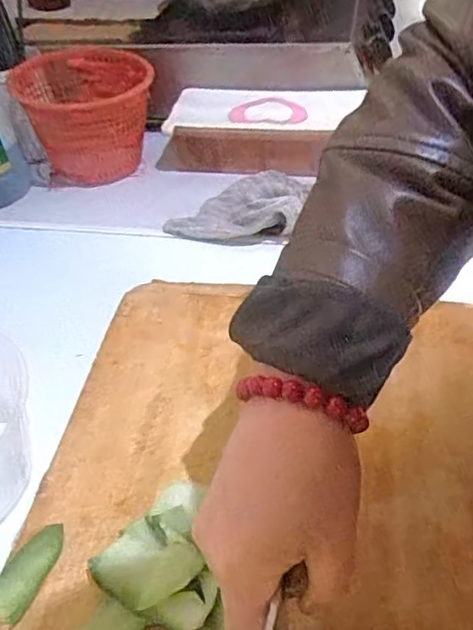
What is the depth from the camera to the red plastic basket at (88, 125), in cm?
79.6
